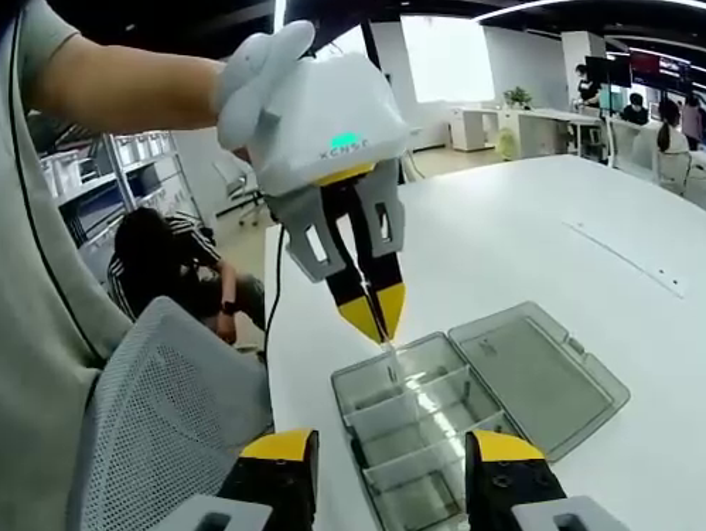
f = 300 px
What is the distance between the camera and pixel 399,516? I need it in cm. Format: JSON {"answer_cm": 17.0}
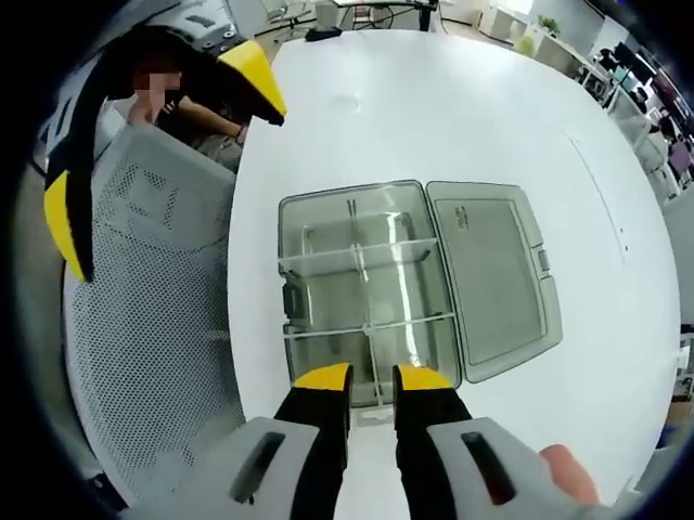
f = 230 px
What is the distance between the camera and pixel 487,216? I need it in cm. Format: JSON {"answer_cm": 19.0}
